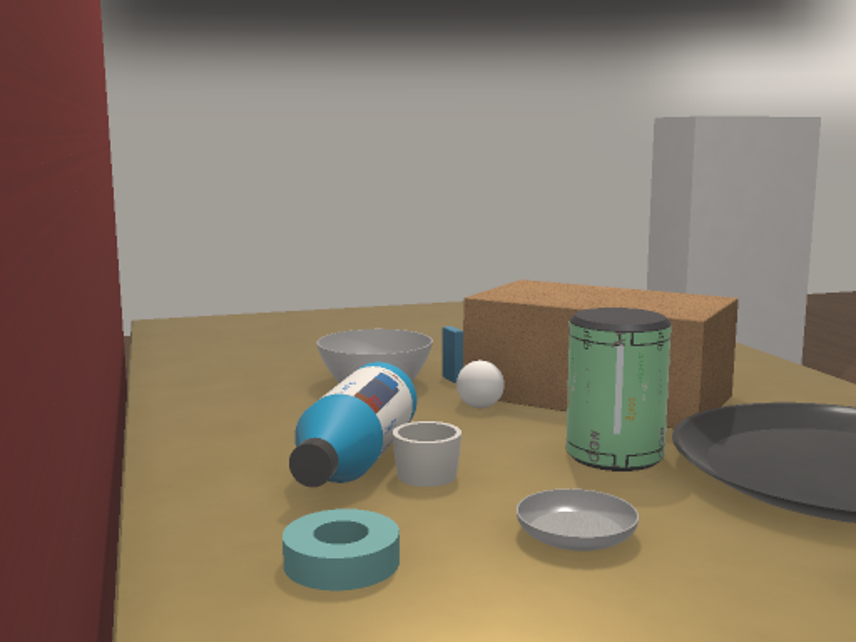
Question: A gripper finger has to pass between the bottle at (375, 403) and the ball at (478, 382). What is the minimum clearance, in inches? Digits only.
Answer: 3.1

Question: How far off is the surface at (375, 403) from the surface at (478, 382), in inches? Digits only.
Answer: 6.6

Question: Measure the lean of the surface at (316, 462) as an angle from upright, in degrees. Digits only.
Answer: 0

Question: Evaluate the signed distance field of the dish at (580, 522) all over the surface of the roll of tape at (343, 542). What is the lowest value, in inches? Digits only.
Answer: 3.0

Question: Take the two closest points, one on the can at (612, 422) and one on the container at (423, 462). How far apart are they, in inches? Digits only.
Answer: 3.5

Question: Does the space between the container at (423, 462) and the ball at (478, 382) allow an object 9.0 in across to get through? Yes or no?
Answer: No

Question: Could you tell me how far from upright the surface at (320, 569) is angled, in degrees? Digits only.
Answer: 0

